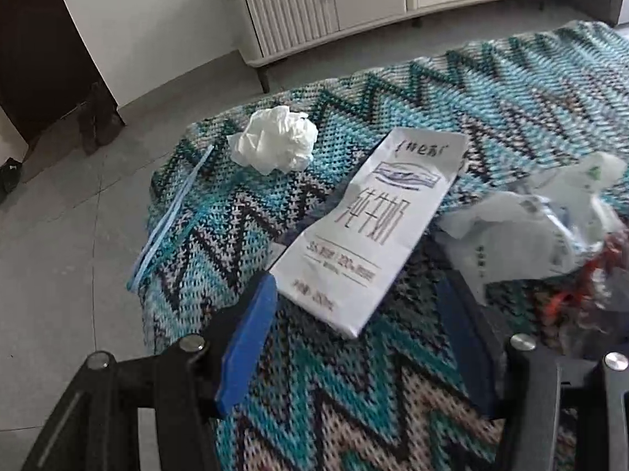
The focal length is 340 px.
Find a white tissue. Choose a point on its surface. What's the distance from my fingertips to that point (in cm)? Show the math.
Where the fingertips would meet: pixel (357, 276), depth: about 13.1 cm
White tissue: pixel (278, 138), depth: about 21.5 cm
Forward = object depth - fingertip depth = 21.5 - 13.1 = 8.4 cm
Right of the fingertips: about -5.1 cm
Down from the fingertips: about -6.7 cm
Total distance = sqrt(forward^2 + right^2 + down^2) = sqrt(8.4^2 + (-5.1)^2 + (-6.7)^2) = 11.9 cm
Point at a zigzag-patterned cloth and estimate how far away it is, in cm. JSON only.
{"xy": [363, 434], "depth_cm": 12.4}
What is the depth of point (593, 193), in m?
0.142
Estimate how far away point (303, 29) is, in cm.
105.4
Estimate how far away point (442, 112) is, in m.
0.256
